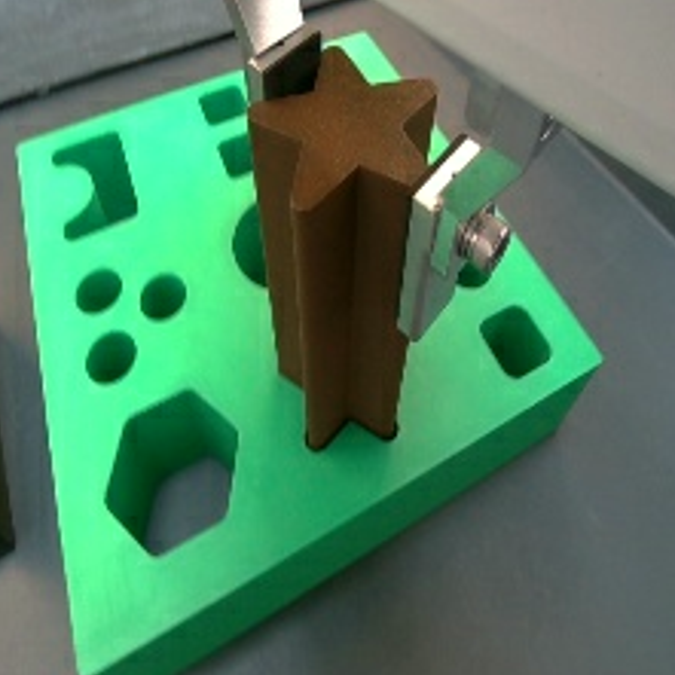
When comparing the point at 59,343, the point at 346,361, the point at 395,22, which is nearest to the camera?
the point at 346,361

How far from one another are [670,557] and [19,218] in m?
0.404

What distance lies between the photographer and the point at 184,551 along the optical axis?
0.559ft

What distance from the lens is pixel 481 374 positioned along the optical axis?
21.0 centimetres

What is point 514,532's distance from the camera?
0.230m

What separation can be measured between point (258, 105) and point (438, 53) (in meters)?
0.331

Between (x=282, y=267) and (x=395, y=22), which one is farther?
(x=395, y=22)

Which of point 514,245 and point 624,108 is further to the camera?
point 514,245

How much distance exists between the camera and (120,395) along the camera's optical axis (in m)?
0.198

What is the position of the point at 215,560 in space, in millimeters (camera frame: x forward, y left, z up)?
(169, 44, -60)

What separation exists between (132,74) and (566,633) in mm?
417

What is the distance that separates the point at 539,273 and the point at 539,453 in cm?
7.0

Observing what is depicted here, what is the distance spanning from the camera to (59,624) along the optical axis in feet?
0.664

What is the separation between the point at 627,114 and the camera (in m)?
0.066

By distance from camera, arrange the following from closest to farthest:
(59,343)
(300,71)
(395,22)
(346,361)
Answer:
(300,71)
(346,361)
(59,343)
(395,22)

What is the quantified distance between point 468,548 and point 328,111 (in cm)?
16.5

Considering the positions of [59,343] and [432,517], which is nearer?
[59,343]

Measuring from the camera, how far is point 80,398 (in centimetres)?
19.6

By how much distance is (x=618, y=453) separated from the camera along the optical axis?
0.825 feet

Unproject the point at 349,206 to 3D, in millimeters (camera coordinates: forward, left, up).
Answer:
(127, -3, 26)

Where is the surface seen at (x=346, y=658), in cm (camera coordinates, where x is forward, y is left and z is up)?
(20.2, -0.4, -10.3)

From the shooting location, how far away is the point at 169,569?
167mm
